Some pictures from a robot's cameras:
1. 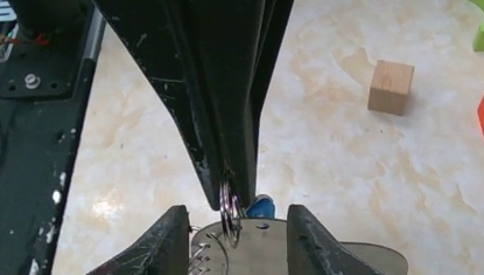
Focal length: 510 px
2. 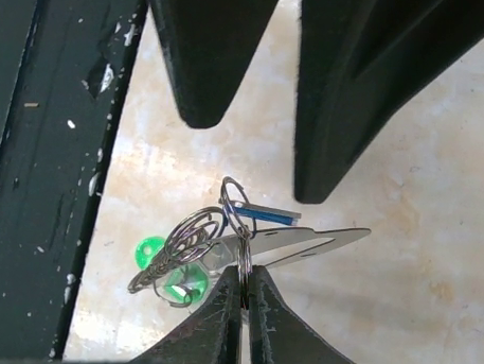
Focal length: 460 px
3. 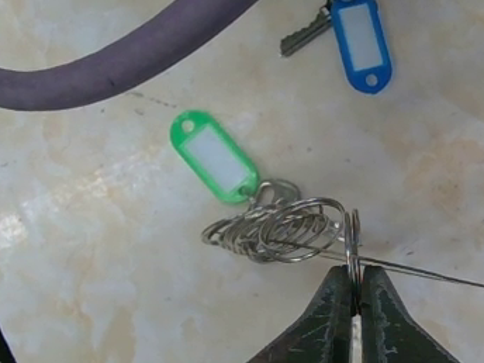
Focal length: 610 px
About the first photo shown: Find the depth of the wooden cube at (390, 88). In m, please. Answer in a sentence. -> The wooden cube at (390, 88) appears at a camera distance of 0.394 m.
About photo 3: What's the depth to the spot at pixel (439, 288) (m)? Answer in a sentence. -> The spot at pixel (439, 288) sits 0.282 m from the camera.
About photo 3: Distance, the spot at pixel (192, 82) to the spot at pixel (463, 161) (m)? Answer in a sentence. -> Taking depth into account, the spot at pixel (192, 82) and the spot at pixel (463, 161) are 0.134 m apart.
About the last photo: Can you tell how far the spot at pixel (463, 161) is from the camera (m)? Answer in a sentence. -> From where the picture was taken, the spot at pixel (463, 161) is about 0.283 m away.
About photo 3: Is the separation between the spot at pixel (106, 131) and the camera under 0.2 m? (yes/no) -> no
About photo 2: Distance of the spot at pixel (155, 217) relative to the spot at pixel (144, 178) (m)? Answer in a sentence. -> A straight line from the spot at pixel (144, 178) to the spot at pixel (155, 217) would be 0.025 m long.
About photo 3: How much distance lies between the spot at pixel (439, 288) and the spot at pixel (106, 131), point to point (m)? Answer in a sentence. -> In the real scene, the spot at pixel (439, 288) and the spot at pixel (106, 131) are separated by 0.171 m, point to point.
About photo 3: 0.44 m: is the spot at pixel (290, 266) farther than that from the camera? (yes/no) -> no
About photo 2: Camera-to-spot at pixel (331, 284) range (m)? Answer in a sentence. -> The distance from the camera to the spot at pixel (331, 284) is 0.261 m.
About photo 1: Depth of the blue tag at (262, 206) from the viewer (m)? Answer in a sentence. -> The camera sees the blue tag at (262, 206) at a depth of 0.165 m.
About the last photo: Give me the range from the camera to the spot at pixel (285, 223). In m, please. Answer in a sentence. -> The spot at pixel (285, 223) lies at roughly 0.285 m from the camera.
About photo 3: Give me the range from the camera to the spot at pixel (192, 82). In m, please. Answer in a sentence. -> The spot at pixel (192, 82) lies at roughly 0.292 m from the camera.
